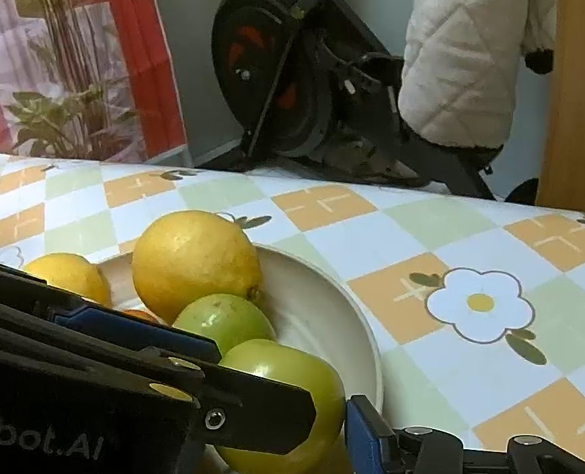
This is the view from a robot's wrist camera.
What margin of depth does pixel <318, 160> have over pixel <415, 266>?
Answer: 42.4 inches
Checking: how far is pixel <11, 90> from my camera right now?
Answer: 34.3 inches
Estimate the real-world distance between pixel <122, 139> and pixel <415, 266>.
Answer: 37.4 inches
